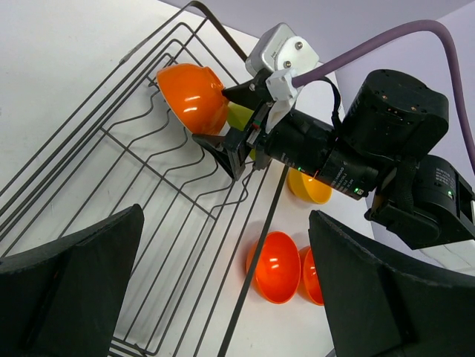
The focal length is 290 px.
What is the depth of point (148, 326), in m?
0.37
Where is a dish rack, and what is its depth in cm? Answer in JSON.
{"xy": [128, 154], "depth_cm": 39.2}
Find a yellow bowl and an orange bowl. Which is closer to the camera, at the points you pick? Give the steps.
Yellow bowl: pixel (302, 190), depth ≈ 57.6 cm
Orange bowl: pixel (190, 87), depth ≈ 34.8 cm
Compare the depths: 34.8 < 57.6
Answer: orange bowl
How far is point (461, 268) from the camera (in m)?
0.29
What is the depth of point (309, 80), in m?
0.21
